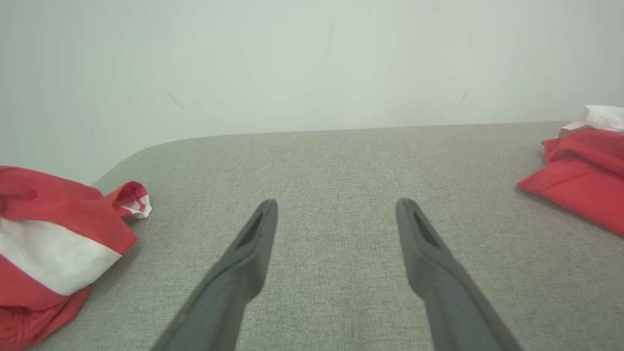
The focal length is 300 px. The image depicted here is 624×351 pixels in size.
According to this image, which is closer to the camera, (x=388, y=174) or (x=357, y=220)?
(x=357, y=220)

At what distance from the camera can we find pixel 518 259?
0.211m

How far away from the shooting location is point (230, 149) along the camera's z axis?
17.01 inches

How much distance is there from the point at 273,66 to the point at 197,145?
0.753 ft

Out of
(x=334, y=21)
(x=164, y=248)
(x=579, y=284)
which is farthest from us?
(x=334, y=21)

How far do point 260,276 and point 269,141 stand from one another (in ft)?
1.203

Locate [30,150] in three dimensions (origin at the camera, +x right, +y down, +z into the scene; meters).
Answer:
(-0.645, -0.057, 0.696)

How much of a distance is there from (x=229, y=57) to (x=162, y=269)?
0.462 metres

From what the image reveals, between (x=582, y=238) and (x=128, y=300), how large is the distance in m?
0.367

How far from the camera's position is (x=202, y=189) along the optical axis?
1.109 ft

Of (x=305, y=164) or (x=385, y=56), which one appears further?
(x=385, y=56)

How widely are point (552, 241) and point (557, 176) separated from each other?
7.8 cm

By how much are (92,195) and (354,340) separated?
0.747 feet

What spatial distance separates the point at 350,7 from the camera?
0.543 m

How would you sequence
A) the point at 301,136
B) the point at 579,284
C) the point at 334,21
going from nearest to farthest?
1. the point at 579,284
2. the point at 301,136
3. the point at 334,21

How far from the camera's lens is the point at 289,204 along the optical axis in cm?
29.3

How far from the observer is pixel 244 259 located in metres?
0.082

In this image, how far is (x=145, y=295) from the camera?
22.2 centimetres

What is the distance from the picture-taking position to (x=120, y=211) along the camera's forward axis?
288mm

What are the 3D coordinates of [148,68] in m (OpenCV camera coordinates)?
(-0.316, -0.207, 0.604)

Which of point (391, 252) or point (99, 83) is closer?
point (391, 252)

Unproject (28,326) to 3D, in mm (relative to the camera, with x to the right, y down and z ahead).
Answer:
(-191, 101, 192)

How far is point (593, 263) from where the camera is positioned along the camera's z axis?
0.660 ft
